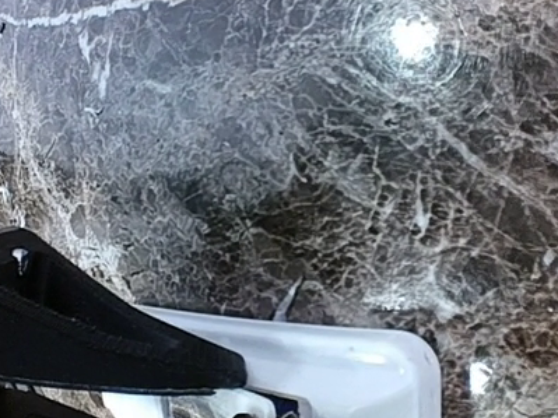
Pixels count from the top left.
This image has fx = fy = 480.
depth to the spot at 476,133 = 0.095 metres
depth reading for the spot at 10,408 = 0.121 metres
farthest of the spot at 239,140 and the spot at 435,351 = the spot at 239,140
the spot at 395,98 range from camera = 0.107 metres
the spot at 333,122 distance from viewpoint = 0.118 metres
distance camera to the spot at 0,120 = 0.285 metres
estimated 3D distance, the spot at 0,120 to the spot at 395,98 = 0.283 metres
